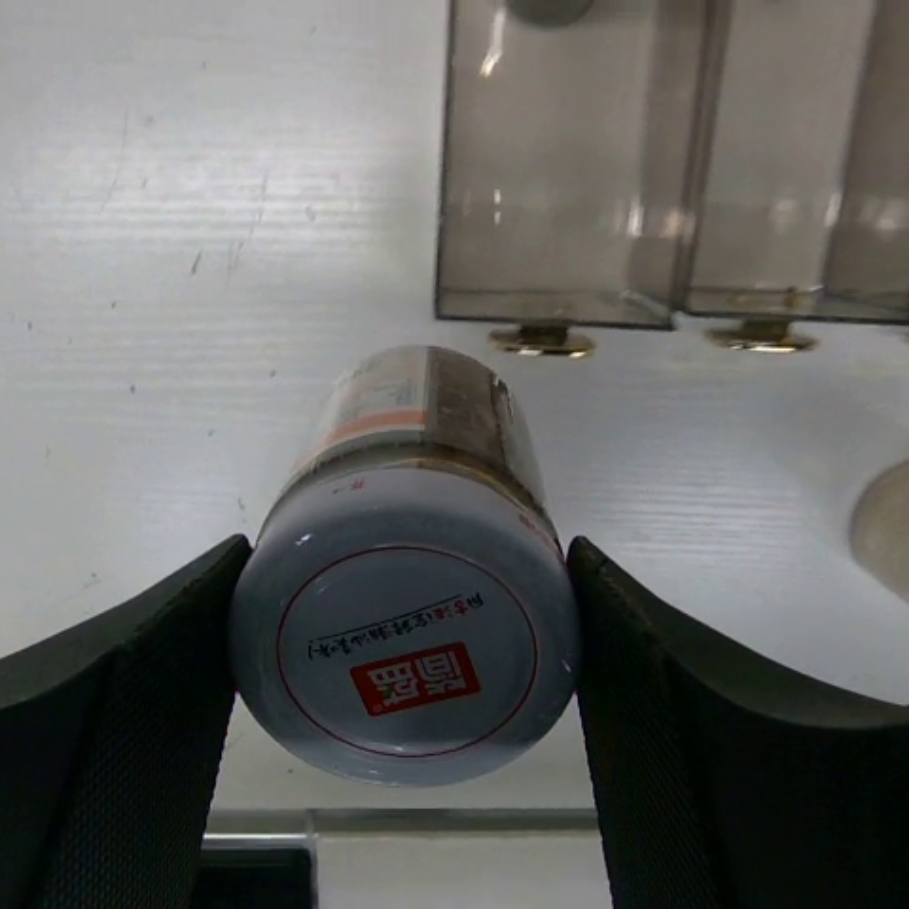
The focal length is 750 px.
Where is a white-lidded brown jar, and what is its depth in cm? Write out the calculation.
Position in the image: (406, 639)
Edges: (231, 620), (551, 529)
Span in pixels = √((551 - 231)² + (620 - 529)²) = 333 px
Actual span ≈ 5.6 cm
Depth = focal length · actual span / span in pixels = 750 · 5.6 / 333 = 12.6 cm
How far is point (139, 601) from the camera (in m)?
0.104
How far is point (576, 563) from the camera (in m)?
0.132
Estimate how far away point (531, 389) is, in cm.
31.4
